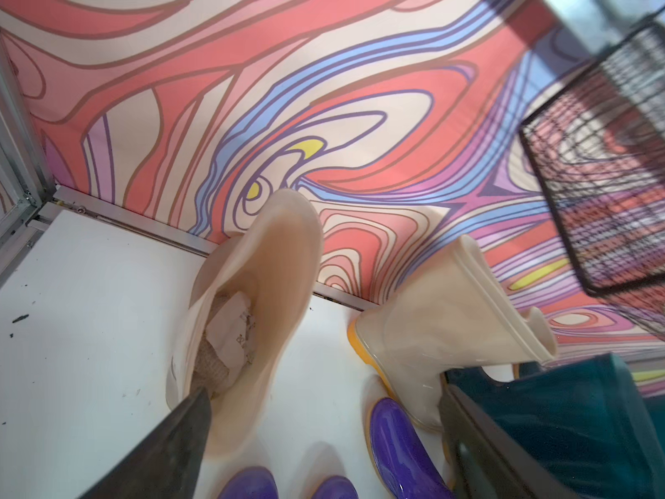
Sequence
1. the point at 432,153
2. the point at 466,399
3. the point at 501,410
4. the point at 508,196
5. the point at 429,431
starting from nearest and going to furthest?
the point at 466,399, the point at 432,153, the point at 508,196, the point at 501,410, the point at 429,431

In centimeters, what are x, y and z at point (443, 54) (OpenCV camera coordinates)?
(9.5, -15.7, 24.1)

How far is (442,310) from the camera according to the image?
0.355 metres

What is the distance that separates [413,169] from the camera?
33.7 centimetres

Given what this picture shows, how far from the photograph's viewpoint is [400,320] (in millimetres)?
409

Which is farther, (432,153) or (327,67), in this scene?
(432,153)

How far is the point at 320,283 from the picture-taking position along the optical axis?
0.544 m

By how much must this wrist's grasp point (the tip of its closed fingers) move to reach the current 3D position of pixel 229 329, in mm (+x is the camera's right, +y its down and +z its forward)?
(-95, 22, 166)

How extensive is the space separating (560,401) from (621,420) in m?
0.060

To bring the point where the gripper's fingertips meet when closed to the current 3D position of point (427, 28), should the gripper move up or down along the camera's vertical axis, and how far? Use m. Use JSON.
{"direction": "up", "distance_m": 0.217}

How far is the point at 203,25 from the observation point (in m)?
0.228

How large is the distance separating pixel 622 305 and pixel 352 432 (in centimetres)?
54.9

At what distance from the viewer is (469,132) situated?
0.973ft

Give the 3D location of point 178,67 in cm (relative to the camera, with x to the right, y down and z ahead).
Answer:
(-14.5, -16.0, 25.5)

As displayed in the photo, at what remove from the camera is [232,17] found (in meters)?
0.223

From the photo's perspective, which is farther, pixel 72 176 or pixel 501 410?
pixel 501 410

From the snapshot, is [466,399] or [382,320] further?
[382,320]

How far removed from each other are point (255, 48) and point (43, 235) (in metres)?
0.347

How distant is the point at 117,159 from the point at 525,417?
64.5 cm

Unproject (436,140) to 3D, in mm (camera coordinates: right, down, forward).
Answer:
(113, -111, 306)

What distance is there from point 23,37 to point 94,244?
0.707 ft

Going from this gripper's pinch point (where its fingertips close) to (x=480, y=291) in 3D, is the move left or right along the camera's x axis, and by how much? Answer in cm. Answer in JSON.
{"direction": "right", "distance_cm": 16.6}

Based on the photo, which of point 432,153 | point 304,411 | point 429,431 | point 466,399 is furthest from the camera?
point 429,431

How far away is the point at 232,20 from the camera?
225 millimetres

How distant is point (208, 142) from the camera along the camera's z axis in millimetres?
318

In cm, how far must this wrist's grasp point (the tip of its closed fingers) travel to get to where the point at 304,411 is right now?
36.3

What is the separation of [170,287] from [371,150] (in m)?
0.325
